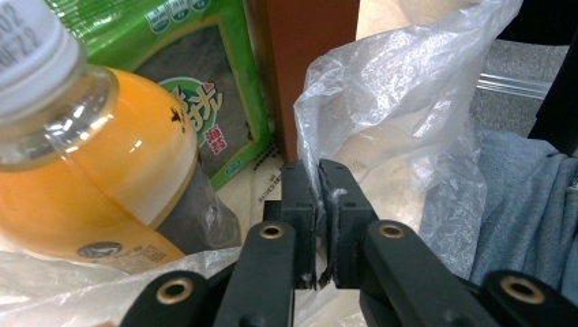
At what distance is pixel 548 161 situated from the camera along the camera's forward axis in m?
0.270

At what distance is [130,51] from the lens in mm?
113

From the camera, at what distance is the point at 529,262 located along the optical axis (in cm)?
22.6

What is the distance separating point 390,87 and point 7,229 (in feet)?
0.420

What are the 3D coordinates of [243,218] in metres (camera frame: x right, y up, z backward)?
(-0.031, -0.037, -0.203)

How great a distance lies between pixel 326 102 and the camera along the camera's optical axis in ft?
0.374

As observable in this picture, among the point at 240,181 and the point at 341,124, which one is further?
the point at 240,181

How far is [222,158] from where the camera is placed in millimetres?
197

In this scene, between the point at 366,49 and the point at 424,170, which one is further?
the point at 424,170

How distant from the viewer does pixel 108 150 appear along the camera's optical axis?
0.071 metres

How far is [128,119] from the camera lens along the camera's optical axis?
7.7 centimetres

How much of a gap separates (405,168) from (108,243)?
16.7cm

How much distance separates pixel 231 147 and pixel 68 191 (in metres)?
0.131

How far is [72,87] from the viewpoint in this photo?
0.066m

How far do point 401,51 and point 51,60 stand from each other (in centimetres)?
11.3

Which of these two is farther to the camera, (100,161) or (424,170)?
(424,170)

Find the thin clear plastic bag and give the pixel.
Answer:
[381, 87]

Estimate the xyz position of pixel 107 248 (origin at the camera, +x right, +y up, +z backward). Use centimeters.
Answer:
(-5.0, -2.3, -8.1)
